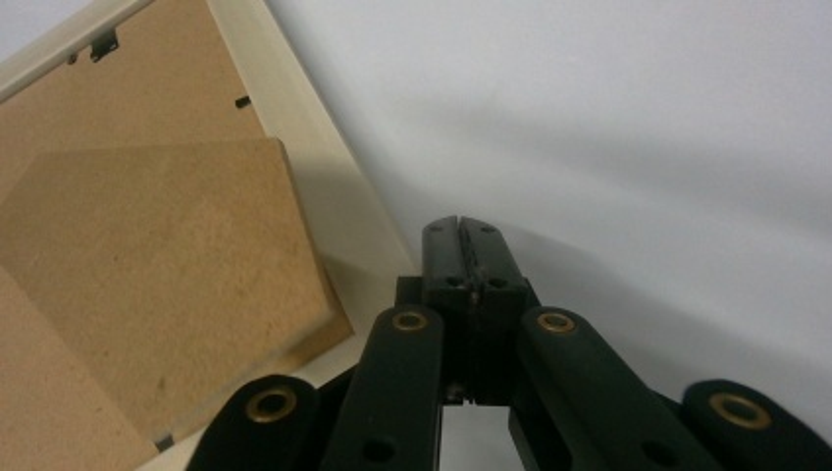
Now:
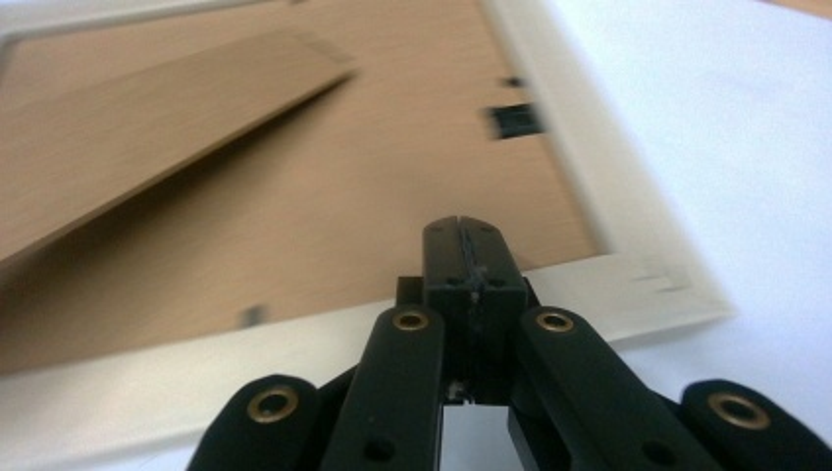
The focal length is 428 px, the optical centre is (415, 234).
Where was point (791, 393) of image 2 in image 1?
[687, 309]
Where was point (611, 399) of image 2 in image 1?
on the gripper
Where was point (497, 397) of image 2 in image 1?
on the gripper
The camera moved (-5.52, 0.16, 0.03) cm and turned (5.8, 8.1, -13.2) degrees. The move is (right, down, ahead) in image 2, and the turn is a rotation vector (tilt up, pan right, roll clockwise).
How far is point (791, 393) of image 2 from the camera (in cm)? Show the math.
In image 1: (687, 309)
Lens distortion: small
With the camera's turn undone = (687, 309) rotated by (-5.8, -8.1, 13.2) degrees = (588, 399)
Parallax in x = 588 - 791 = -203 px
Pixels from centre = 588 - 415 = 173 px
Depth = (focal length × move right - pixels from centre × move ahead) / parallax = (428 × (-5.52) - 173 × 0.03) / (-203) = (-2362.56 - 5.19) / (-203) = -2367.75 / (-203) = 11.7 cm
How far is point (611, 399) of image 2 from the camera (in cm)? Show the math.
In image 1: it moves with the camera, so can't triangulate
Depth by eye ≈ 5.5 cm
